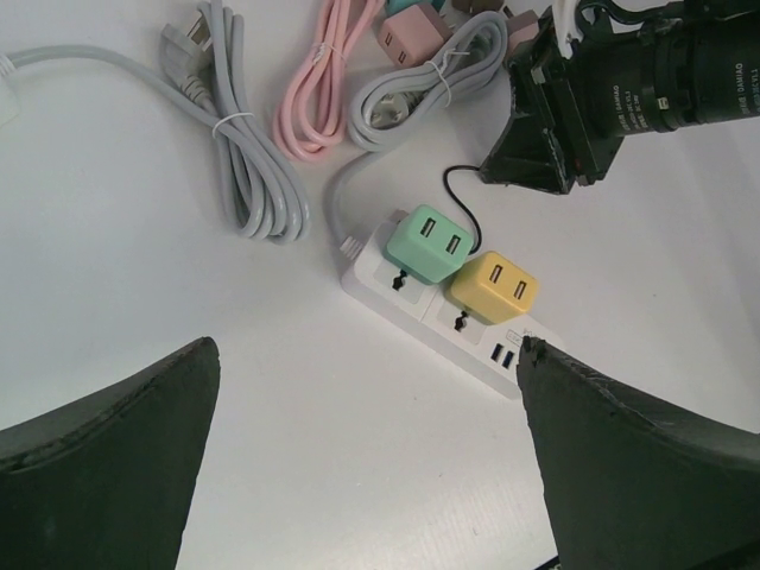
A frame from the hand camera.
How far is the white power strip at pixel 406,302 from where the fingertips are? In inches, please. Answer in JSON.

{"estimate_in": 7.1}

Left or right of the claw is the yellow plug at pixel 494,287? Answer in JSON.

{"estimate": "right"}

Question for the scene: gripper goes 2.9 inches ahead in its facing direction — is the yellow plug at pixel 494,287 still beyond it? Answer in JSON.

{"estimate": true}

